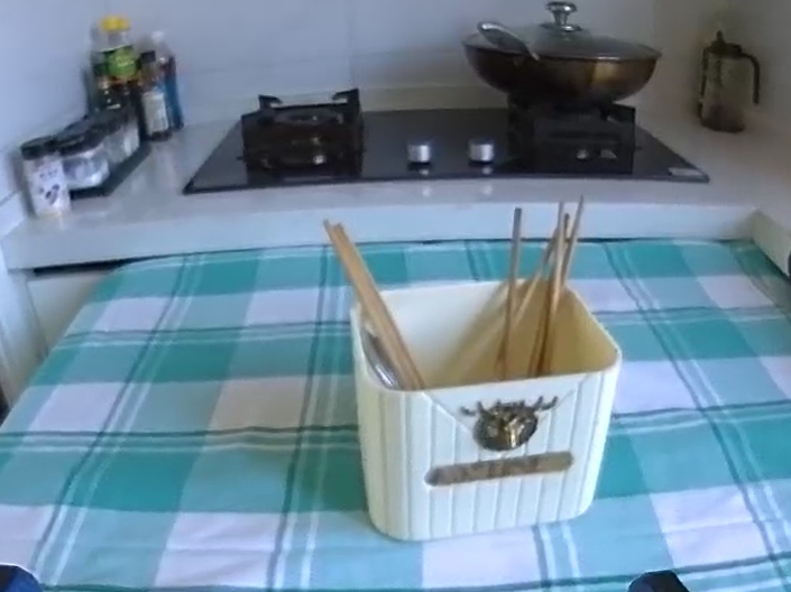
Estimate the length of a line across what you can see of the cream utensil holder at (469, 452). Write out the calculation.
Actual size: about 15.5 cm
Edge pixels: (359, 419), (612, 397)
Size in the image = sqrt((612 - 359)^2 + (419 - 397)^2) = 254 px
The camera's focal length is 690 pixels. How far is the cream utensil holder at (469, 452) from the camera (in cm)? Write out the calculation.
Distance from the camera = focal length * actual size / size in the image = 690 * 15.5 / 254 = 42.1 cm
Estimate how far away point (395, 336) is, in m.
0.467
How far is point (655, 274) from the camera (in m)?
0.736
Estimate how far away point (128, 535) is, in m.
0.473
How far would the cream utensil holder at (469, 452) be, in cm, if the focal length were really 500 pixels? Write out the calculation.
Distance from the camera = focal length * actual size / size in the image = 500 * 15.5 / 254 = 30.5 cm
